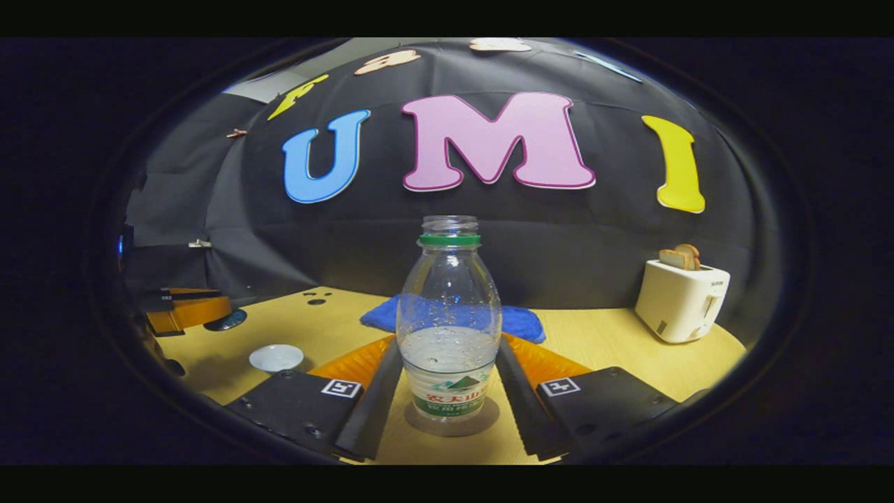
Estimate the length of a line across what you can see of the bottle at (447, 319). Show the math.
Physical span ≈ 6.0 cm
Endpoints: (397, 319), (501, 319)
Span in pixels = 501 - 397 = 104 px
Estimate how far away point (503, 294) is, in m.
0.58
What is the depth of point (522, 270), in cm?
54.5
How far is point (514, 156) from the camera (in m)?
0.45
